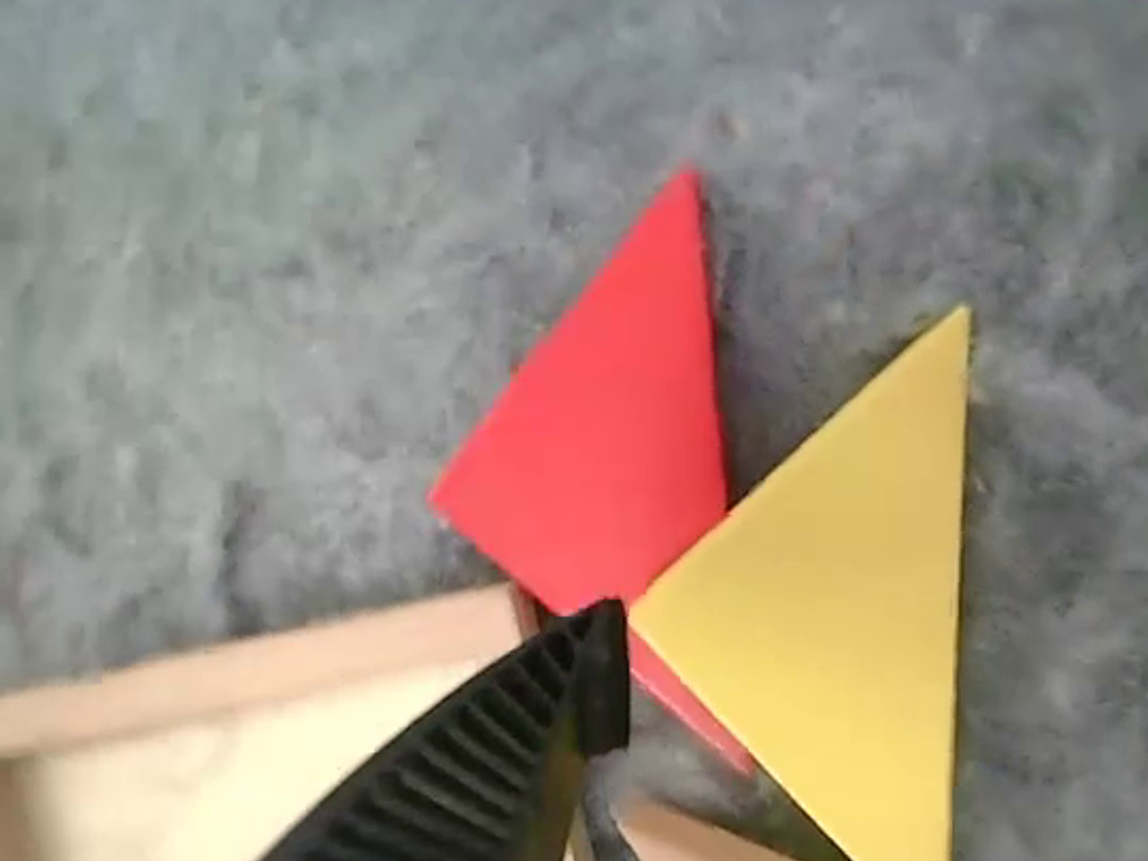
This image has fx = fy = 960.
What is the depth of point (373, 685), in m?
0.17
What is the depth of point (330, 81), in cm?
17.5
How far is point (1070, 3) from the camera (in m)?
0.14
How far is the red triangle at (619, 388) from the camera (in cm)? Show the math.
Real size ≈ 3.7 cm
Edges: (551, 334), (724, 472)
Size in pixels = √((724 − 551)² + (472 − 334)²) = 221 px
Distance from the camera = focal length × real size / size in pixels = 960 × 3.7 / 221 = 16.1 cm
